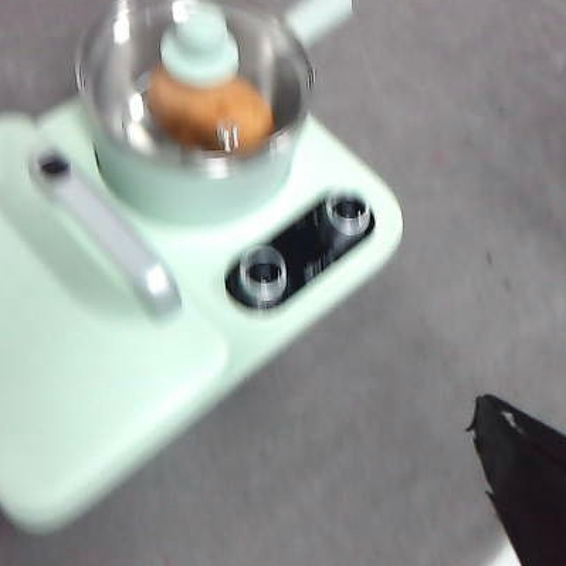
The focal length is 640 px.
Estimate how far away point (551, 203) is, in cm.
58.3
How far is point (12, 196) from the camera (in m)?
0.44
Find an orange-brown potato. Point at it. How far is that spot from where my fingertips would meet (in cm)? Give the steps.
Where the fingertips would meet: at (240, 419), depth ≈ 12.3 cm
Orange-brown potato: at (187, 111), depth ≈ 42.5 cm
Forward = object depth - fingertip depth = 42.5 - 12.3 = 30.2 cm
Right of the fingertips ≈ -3.2 cm
Down from the fingertips ≈ -13.1 cm
Total distance = sqrt(forward^2 + right^2 + down^2) = sqrt(30.2^2 + (-3.2)^2 + (-13.1)^2) = 33.1 cm
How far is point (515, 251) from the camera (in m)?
0.56
